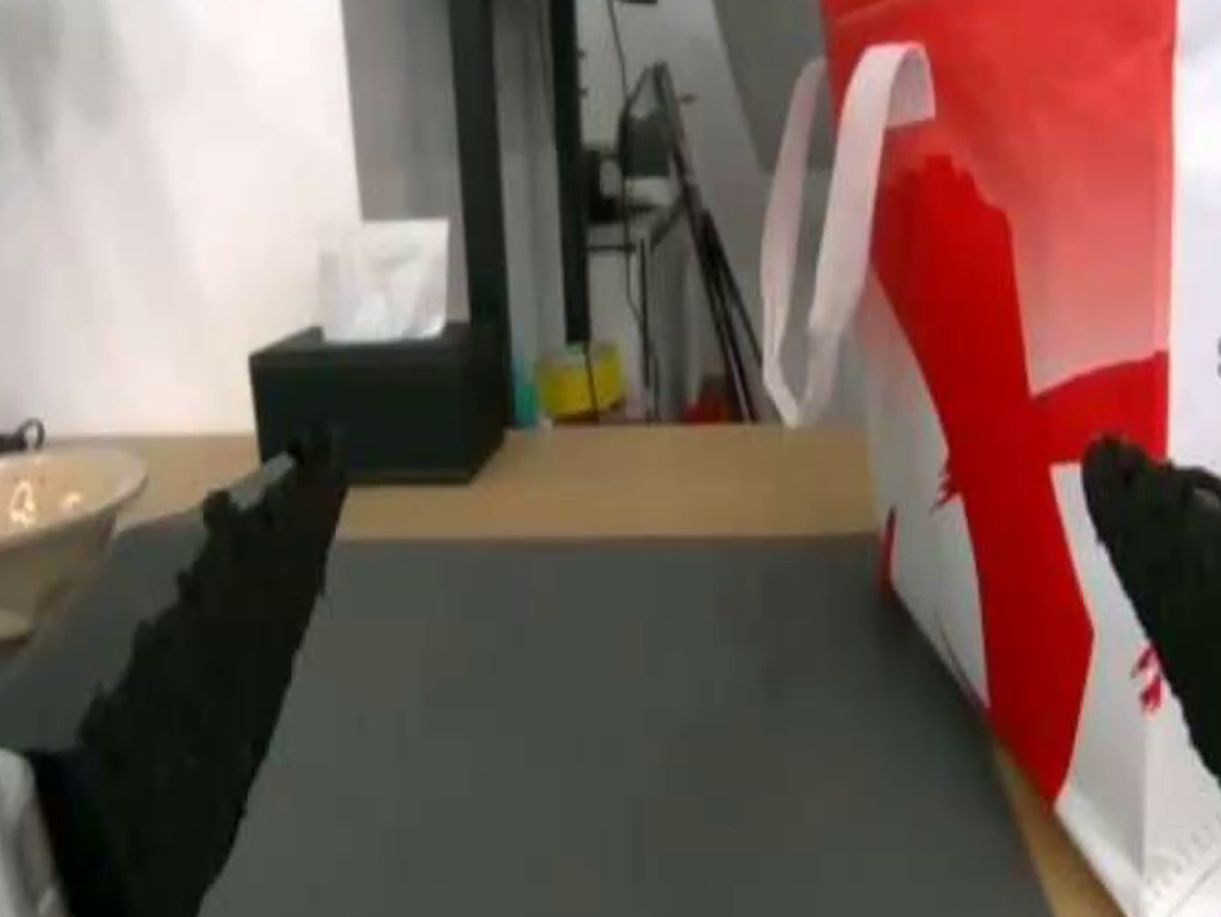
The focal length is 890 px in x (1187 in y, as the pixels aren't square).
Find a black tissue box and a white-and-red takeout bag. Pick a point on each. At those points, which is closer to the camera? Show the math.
Black tissue box: pixel (420, 406), depth ≈ 77.6 cm
White-and-red takeout bag: pixel (1177, 76), depth ≈ 28.9 cm
Depths: 28.9 < 77.6
Answer: white-and-red takeout bag
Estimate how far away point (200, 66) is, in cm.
91.7
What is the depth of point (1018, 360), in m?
0.33
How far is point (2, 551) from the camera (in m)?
0.52
